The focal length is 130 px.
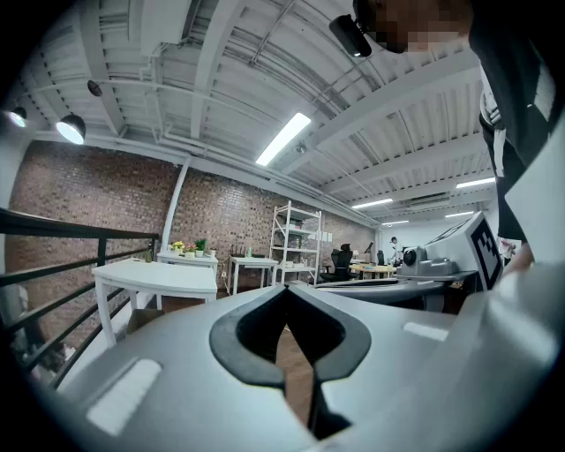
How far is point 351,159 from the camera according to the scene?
2377mm

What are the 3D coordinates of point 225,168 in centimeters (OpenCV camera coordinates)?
(-120.0, -116.5, 246.1)

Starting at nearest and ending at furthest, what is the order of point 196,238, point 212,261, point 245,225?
1. point 212,261
2. point 196,238
3. point 245,225

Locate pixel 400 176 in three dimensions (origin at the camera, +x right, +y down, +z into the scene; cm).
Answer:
(287.9, -121.9, 256.9)

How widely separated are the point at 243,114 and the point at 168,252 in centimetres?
224.0

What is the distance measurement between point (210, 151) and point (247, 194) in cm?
111.5

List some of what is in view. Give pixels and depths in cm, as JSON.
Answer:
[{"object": "shelf", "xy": [296, 243], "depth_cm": 331.2}]

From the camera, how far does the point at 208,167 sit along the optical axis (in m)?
2.27

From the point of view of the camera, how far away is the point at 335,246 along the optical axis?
4.27 metres

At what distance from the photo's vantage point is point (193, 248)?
1481 mm

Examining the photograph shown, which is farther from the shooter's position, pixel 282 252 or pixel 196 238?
pixel 282 252

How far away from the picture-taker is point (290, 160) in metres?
2.43

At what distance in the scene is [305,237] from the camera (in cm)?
353.1

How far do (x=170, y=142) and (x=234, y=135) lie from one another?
1.11 metres

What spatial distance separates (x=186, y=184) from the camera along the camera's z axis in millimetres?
2055

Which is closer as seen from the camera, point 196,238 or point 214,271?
point 214,271

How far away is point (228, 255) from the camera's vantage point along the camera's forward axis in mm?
2412

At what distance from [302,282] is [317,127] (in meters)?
3.29
